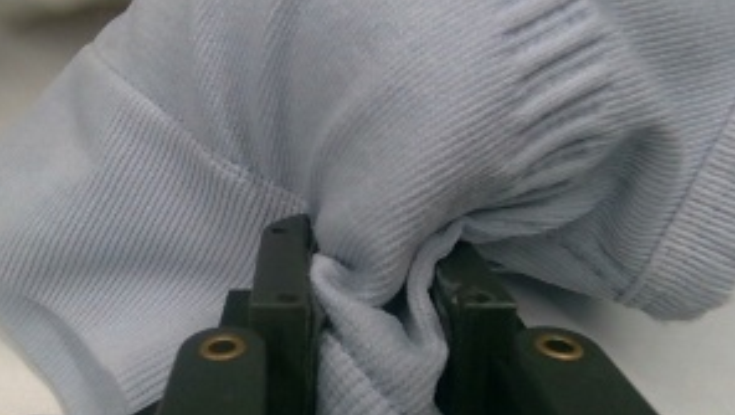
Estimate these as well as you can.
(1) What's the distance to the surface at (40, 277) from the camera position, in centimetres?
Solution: 9.5 centimetres
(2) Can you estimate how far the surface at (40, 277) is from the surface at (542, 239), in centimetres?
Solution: 9.2 centimetres
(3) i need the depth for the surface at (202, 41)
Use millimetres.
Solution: 90 millimetres
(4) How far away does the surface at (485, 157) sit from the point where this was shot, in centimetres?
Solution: 7.5 centimetres
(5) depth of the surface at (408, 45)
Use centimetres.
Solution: 7.6 centimetres
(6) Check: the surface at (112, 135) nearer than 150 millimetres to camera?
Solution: yes
